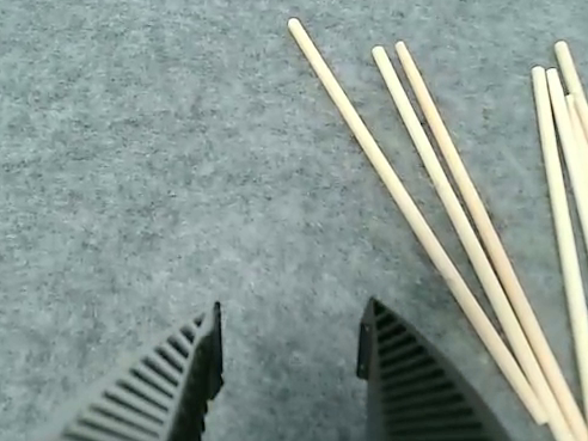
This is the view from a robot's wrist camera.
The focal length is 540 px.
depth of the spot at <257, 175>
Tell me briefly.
Estimated at 21.5 cm.
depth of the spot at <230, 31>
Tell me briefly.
Estimated at 25.3 cm.
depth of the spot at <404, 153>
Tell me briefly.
Estimated at 22.9 cm.
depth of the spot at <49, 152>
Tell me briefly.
Estimated at 21.0 cm.
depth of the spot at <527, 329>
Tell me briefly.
Estimated at 19.5 cm.
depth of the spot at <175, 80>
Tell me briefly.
Estimated at 23.4 cm.
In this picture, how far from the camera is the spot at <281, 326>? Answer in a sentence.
It's about 18.7 cm away.
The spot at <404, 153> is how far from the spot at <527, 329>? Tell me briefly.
Estimated: 8.3 cm.
